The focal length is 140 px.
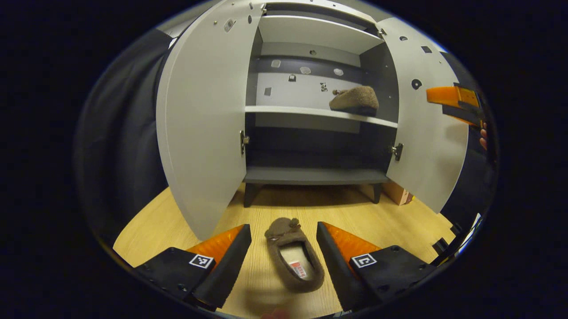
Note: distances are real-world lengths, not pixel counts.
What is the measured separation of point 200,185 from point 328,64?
770 millimetres

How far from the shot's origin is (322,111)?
1.044 ft

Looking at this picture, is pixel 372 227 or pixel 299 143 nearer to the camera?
pixel 372 227

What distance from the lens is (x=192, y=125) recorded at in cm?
13.0

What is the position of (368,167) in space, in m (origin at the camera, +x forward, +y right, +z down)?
(0.446, 0.309, 0.027)

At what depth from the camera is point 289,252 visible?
0.806ft

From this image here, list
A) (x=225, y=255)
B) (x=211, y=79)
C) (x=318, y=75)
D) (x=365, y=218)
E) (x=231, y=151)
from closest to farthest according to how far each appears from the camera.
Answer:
(x=225, y=255), (x=211, y=79), (x=231, y=151), (x=365, y=218), (x=318, y=75)

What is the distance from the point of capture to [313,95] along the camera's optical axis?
600 mm

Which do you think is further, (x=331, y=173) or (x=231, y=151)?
(x=331, y=173)

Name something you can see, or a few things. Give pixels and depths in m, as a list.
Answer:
- shelf (313, 111): 0.320 m
- wooden floor (177, 221): 0.300 m

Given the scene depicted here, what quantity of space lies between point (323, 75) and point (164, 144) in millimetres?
720

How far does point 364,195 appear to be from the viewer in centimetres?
48.2

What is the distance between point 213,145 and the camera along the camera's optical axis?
189mm

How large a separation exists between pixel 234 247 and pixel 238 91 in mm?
306

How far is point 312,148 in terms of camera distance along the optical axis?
64.2 centimetres

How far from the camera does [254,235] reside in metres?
0.310

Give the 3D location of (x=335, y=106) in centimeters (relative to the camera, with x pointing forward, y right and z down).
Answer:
(36.1, 15.1, -18.0)

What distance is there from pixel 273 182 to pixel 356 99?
1.029ft
